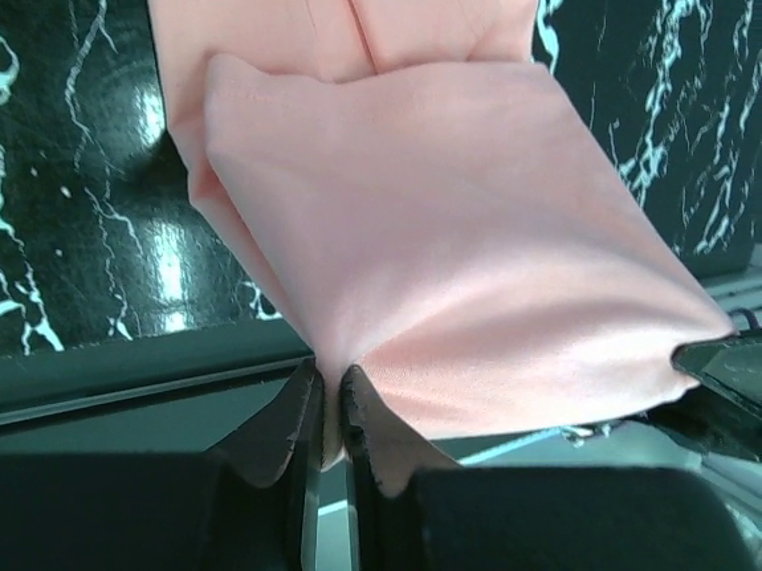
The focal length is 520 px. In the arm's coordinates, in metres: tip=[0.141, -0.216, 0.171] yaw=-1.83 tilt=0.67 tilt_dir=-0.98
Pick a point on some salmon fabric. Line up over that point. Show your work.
Salmon fabric: pixel (412, 130)
Spot straight below the gripper: (198, 244)
Error right in the picture ~ 0.100 m
Error up in the picture ~ 0.061 m
Picture right, in the arm's axes = (cos(yaw), sin(yaw)) = (cos(-1.83), sin(-1.83)) = (-0.256, -0.967)
Picture up, in the arm's axes = (-sin(yaw), cos(yaw)) = (0.967, -0.256)
Move = error right * picture right + error up * picture up = 0.100 * (-0.256, -0.967) + 0.061 * (0.967, -0.256) = (0.033, -0.112) m
New position = tip + move = (0.141, -0.216) + (0.033, -0.112) = (0.174, -0.328) m
Distance to move = sqrt(0.033**2 + (-0.112)**2) = 0.117 m
Lined up before moving (within 0.02 m)? 0.117 >= 0.02, so no
